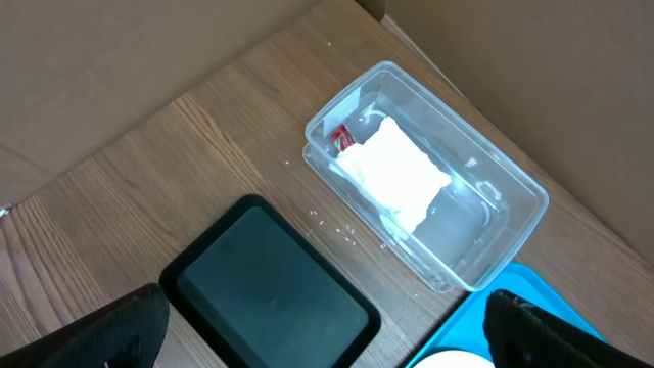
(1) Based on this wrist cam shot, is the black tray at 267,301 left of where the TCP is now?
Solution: yes
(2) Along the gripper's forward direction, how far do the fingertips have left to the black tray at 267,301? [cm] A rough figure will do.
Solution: 29 cm
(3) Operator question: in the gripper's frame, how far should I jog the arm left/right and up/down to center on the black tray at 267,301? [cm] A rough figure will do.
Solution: left: 9 cm, down: 29 cm
